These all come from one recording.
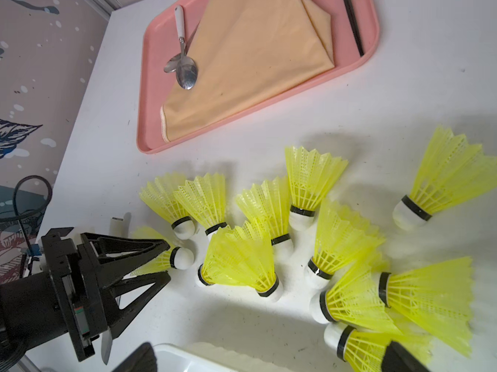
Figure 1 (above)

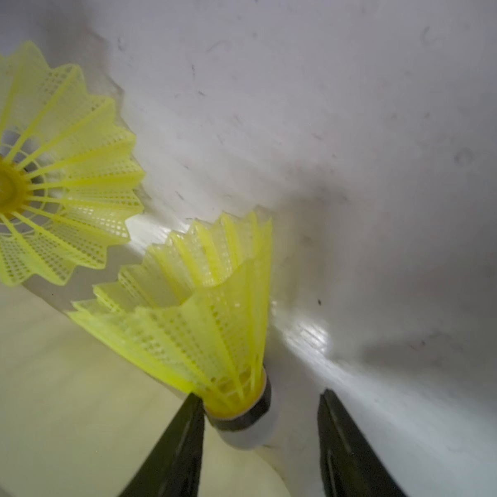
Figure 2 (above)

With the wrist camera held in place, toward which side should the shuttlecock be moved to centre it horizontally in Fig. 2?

Right

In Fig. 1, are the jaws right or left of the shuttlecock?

Left

